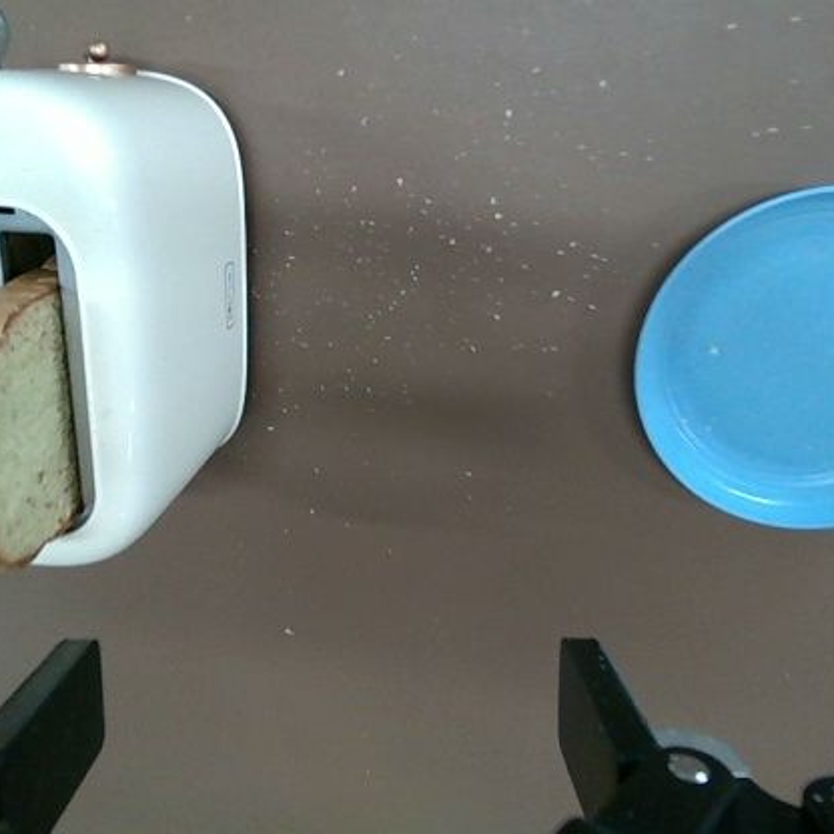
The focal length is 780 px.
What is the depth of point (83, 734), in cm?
14.2
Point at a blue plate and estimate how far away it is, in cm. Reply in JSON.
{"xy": [826, 363], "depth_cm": 43.8}
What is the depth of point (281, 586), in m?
0.543
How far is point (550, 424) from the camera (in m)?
0.478
